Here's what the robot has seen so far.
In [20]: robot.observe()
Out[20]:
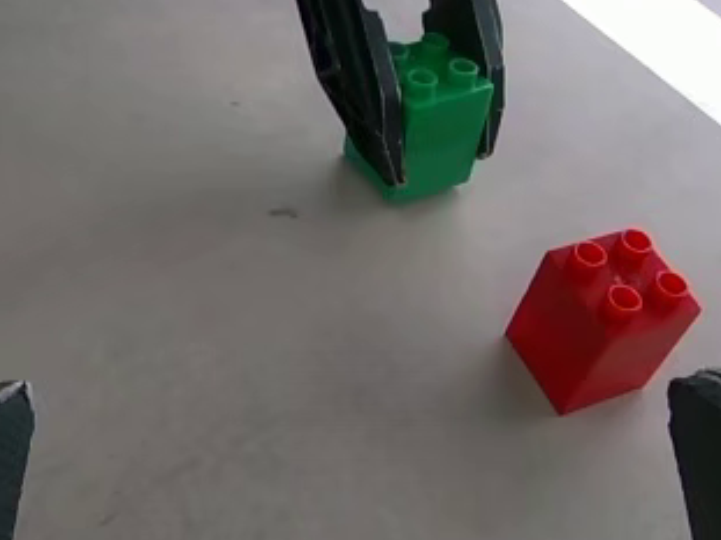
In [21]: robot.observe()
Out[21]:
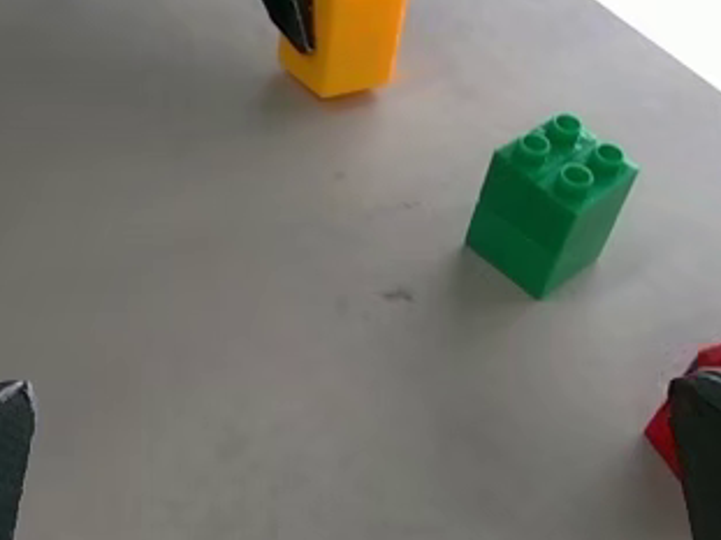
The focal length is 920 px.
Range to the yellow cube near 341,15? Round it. 0.30 metres
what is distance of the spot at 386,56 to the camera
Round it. 0.32 metres
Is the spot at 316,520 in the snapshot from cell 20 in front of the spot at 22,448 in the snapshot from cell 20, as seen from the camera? no
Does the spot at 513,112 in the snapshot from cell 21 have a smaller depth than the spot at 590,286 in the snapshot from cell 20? no
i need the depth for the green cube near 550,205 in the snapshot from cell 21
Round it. 0.26 metres
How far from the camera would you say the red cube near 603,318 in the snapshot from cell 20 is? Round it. 0.23 metres
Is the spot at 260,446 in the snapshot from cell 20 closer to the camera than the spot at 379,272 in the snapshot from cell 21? yes
